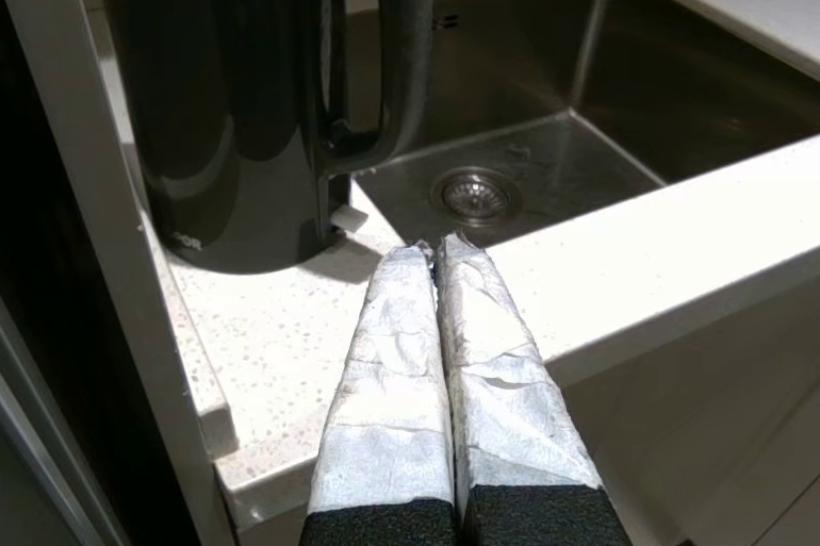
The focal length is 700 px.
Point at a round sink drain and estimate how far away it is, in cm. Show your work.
Pixel: (475, 195)
Opposite edges: (431, 196), (518, 196)
Size in pixels = 518 - 431 = 87 px
Actual size ≈ 11.0 cm
Depth = focal length · actual size / size in pixels = 700 · 11.0 / 87 = 88.5 cm
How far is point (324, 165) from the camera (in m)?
0.410
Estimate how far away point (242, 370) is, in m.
0.396
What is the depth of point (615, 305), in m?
0.442
